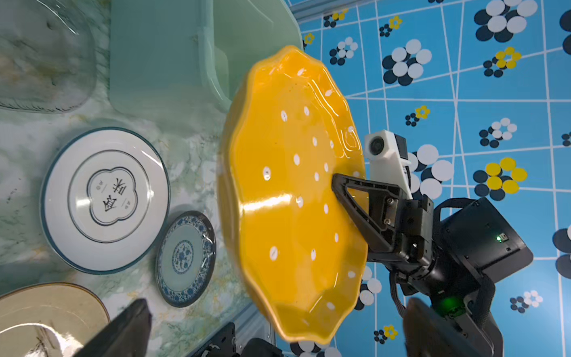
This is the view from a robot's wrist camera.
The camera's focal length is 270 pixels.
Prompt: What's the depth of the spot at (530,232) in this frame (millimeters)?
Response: 624 mm.

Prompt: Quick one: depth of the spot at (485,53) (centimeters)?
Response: 64.5 cm.

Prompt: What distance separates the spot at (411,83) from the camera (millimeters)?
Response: 704 mm.

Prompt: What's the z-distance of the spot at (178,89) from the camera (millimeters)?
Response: 312 mm.

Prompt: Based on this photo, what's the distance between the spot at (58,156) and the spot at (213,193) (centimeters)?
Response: 32.6 cm.

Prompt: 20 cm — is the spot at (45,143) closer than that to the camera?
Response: No.

